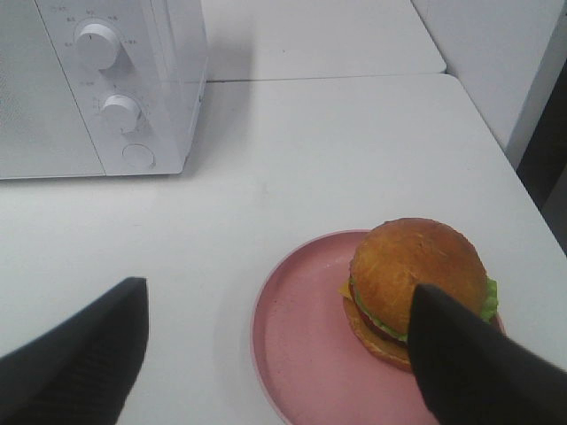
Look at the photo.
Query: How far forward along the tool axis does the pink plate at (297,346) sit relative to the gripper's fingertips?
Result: around 20.4 centimetres
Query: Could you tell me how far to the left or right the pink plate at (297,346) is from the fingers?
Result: right 1.5 centimetres
